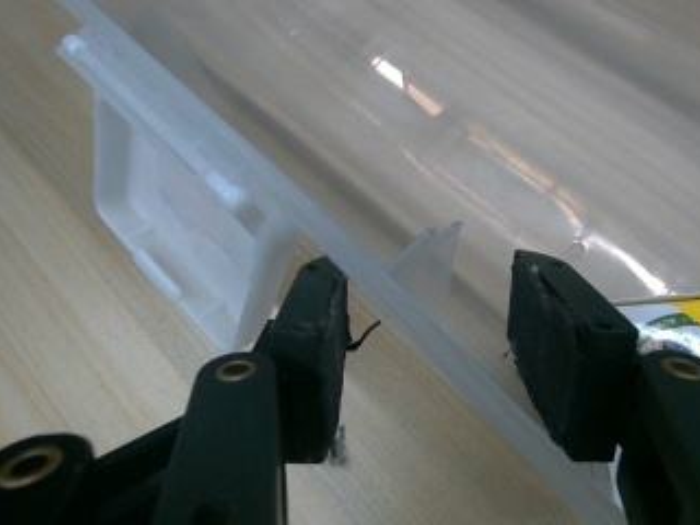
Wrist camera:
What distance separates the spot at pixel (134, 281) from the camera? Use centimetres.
20.1 cm.
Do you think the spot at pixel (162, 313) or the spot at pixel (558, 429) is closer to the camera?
The spot at pixel (558, 429).
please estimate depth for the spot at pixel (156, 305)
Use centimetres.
19.6 cm.
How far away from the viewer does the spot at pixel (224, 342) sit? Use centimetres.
12.6 cm.
